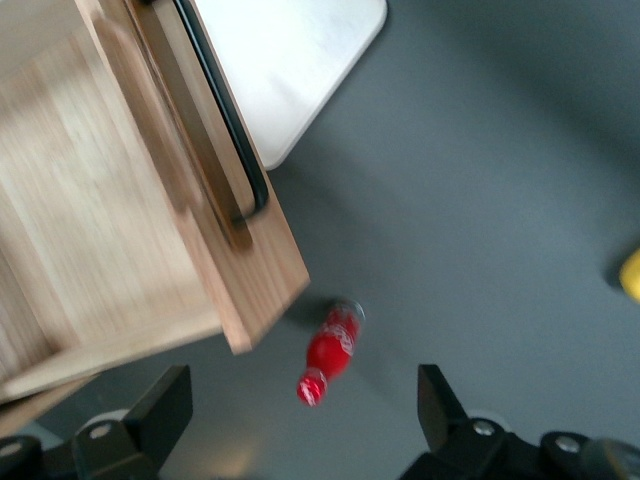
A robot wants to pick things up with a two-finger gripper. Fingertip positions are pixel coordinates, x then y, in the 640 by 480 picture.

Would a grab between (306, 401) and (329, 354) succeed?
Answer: Yes

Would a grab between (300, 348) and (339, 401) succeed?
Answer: Yes

